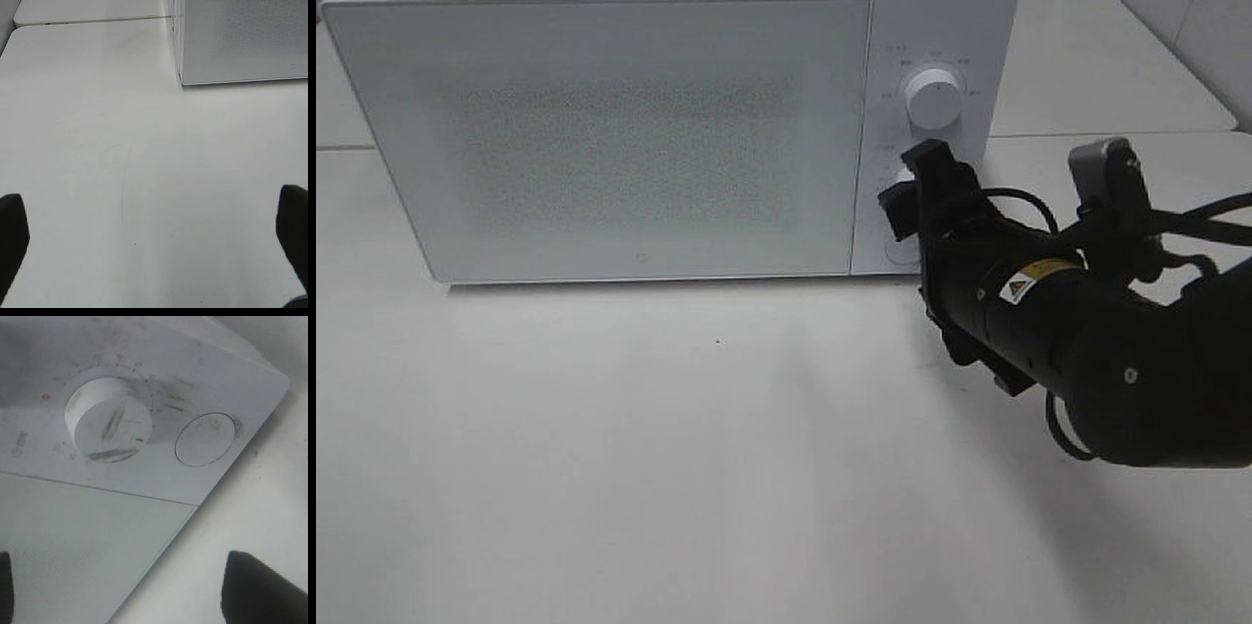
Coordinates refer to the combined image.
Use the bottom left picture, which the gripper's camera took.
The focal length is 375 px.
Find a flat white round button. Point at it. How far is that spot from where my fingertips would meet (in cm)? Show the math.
Where the fingertips would meet: pixel (116, 580), depth ≈ 12.0 cm
Flat white round button: pixel (206, 440), depth ≈ 20.4 cm
Ahead = object depth - fingertip depth = 20.4 - 12.0 = 8.4 cm
Right of the fingertips ≈ 4.9 cm
Down from the fingertips ≈ -5.4 cm
Distance = √(ahead² + right² + down²) = √(8.4² + 4.9² + (-5.4)²) = 11.1 cm
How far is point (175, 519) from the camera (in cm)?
24.4
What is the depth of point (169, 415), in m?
0.19
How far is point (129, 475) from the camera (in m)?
0.21
